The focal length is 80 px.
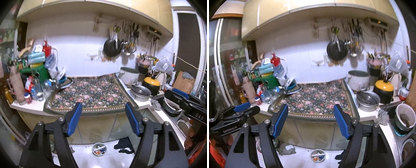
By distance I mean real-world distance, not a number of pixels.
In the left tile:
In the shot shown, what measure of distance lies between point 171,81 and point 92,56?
116.6 cm

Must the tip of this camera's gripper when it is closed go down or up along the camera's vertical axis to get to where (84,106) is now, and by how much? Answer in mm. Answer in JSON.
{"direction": "down", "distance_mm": 138}

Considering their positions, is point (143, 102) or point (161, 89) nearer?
point (143, 102)

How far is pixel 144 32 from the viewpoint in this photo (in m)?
0.86

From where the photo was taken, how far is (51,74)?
67.3 centimetres

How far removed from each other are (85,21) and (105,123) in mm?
1083

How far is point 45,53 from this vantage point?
0.66 m

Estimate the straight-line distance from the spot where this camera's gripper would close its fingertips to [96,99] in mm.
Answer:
547

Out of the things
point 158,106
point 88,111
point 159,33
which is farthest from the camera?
point 159,33

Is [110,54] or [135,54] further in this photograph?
[135,54]

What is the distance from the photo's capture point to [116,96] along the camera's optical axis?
2.401 ft

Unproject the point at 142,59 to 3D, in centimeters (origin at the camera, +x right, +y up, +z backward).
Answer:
(49.5, 30.9, -89.6)

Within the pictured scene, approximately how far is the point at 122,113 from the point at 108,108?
0.15 metres

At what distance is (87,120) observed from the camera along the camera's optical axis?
58.1 cm

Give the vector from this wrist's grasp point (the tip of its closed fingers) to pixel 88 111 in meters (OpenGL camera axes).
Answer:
(-0.108, -0.160, -0.396)

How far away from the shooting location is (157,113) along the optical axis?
20.94 inches

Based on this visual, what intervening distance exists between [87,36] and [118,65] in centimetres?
53.9

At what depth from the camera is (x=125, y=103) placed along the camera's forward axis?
65.1cm

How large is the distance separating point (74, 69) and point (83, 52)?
22.5 centimetres

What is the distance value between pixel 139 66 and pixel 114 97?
1.960 ft

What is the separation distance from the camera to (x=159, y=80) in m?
0.87

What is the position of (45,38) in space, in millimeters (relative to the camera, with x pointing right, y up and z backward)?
(-698, 540, -640)

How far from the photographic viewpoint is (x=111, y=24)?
0.74 metres

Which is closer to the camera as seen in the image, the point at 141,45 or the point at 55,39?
the point at 55,39

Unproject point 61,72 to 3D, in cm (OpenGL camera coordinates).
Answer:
(-43.2, 10.9, -73.9)

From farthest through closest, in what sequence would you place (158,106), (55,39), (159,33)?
1. (159,33)
2. (55,39)
3. (158,106)

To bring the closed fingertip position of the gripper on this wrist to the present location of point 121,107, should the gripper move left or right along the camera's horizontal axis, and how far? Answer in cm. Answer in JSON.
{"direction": "right", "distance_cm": 14.3}
